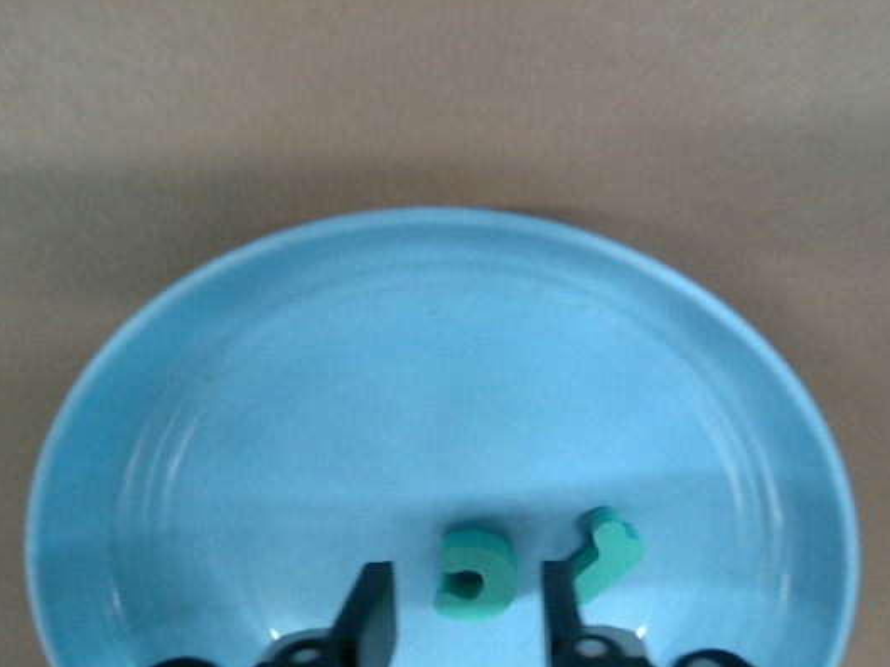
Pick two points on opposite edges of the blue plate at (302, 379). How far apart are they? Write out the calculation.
Physical span ~ 18.0 cm
Edges: (34, 479), (847, 479)
Span in the image = 847 - 34 = 813 px
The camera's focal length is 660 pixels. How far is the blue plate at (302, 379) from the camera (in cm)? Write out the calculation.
Depth = focal length * physical span / span in the image = 660 * 18.0 / 813 = 14.6 cm
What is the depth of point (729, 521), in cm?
17.1
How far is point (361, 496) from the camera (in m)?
0.170
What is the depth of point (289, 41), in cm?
13.9
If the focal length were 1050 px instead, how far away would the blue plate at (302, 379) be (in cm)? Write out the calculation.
Depth = focal length * physical span / span in the image = 1050 * 18.0 / 813 = 23.2 cm
